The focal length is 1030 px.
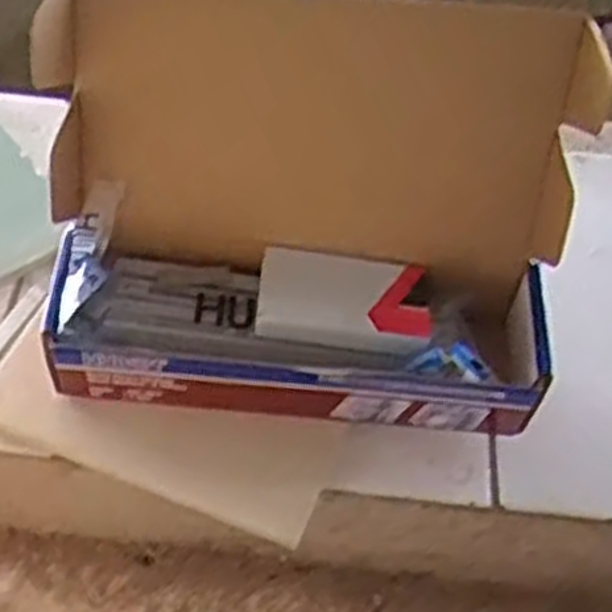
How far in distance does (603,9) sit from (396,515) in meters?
1.348

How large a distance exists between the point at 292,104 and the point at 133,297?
0.152 meters

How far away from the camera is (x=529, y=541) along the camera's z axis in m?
0.606

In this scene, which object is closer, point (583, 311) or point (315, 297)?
point (315, 297)

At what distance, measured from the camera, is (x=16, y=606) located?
2.053 ft

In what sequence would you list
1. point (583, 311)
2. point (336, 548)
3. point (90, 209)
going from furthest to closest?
point (583, 311)
point (336, 548)
point (90, 209)

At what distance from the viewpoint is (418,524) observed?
0.603 metres

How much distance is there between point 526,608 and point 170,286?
0.977 feet

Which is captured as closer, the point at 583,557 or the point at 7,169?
the point at 583,557

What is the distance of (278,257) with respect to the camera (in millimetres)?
586

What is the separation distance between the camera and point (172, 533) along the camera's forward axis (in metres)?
0.657

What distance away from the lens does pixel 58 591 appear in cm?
63.3

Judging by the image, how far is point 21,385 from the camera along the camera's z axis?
593 millimetres

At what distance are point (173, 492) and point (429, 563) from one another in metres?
0.170

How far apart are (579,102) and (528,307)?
0.385 feet

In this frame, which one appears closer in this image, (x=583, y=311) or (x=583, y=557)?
(x=583, y=557)

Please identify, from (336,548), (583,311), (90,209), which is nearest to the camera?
(90,209)

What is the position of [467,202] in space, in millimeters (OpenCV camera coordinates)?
(95, -61, 618)

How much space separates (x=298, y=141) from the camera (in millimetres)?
641

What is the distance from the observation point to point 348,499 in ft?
1.987

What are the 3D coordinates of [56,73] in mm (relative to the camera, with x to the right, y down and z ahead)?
(-131, -122, 536)

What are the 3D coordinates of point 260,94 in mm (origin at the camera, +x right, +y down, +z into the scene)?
(-28, -128, 624)

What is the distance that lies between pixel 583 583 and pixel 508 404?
15.7 cm
